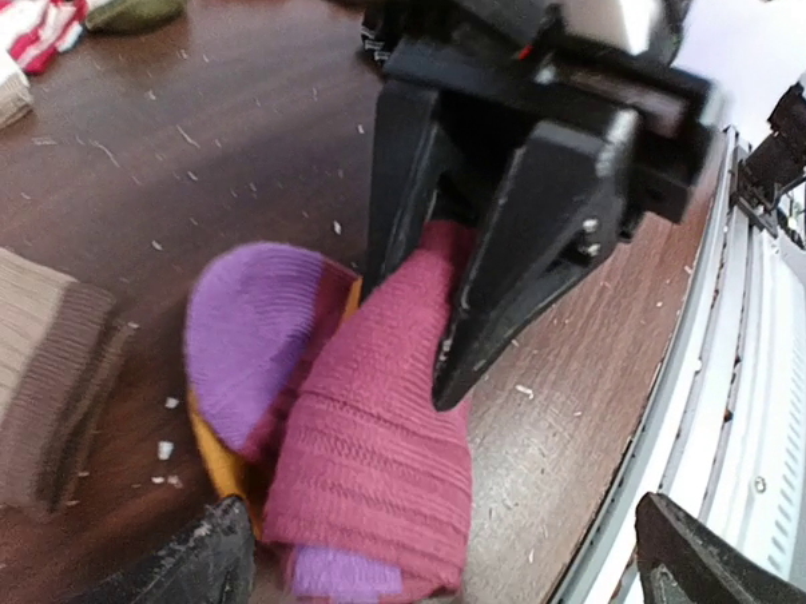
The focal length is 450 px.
sideways + vertical offset from gripper axis to the sock near (372, 483)
Move 1.5 centimetres to the left and 1.3 centimetres up to align with the sock near (372, 483).

